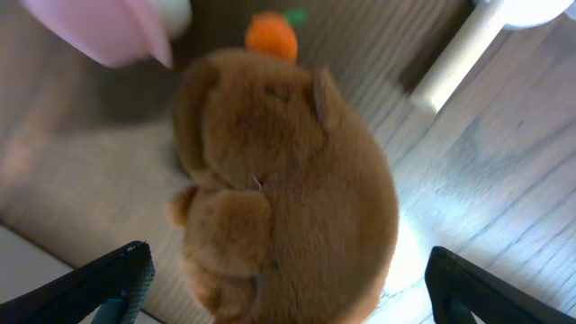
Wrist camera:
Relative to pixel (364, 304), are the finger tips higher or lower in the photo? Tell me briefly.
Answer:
The finger tips are higher in the photo.
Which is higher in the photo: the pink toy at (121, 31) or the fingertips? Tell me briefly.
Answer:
The pink toy at (121, 31) is higher in the photo.
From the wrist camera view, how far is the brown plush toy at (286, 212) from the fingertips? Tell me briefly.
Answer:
Looks like 0.020 m.
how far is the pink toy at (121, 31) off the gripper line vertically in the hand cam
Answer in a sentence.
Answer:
The pink toy at (121, 31) is 0.070 m up.
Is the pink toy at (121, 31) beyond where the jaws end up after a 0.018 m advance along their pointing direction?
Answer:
yes
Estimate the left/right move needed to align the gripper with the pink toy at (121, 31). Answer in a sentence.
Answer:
That's 0.060 m to the left.
